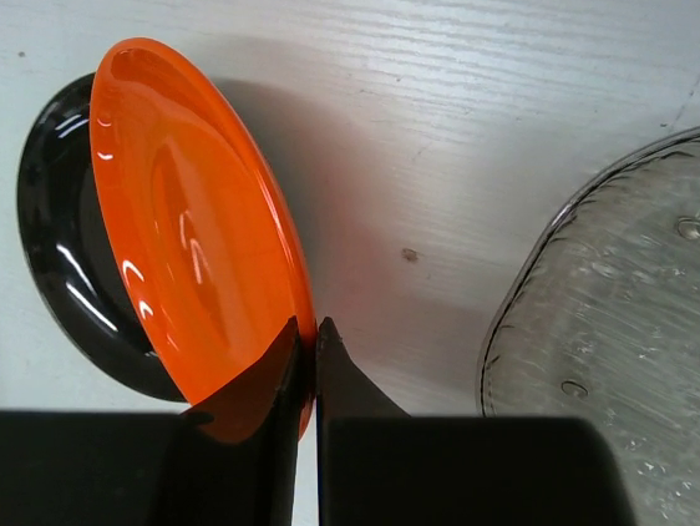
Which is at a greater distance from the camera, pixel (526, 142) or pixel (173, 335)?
pixel (173, 335)
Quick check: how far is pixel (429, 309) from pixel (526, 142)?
71 millimetres
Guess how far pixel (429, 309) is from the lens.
194 millimetres
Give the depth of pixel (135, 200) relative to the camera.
202 millimetres
